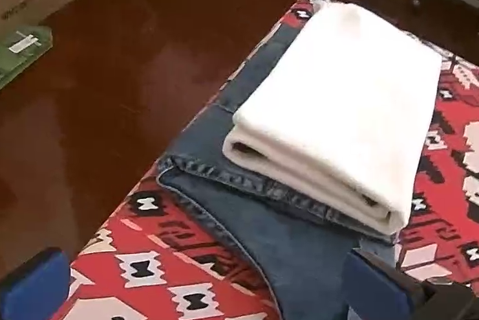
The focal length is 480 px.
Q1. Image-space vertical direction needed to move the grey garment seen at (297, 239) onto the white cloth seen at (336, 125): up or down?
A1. up

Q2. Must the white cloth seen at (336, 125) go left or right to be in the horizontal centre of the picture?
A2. left

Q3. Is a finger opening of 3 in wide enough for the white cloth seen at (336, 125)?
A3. no

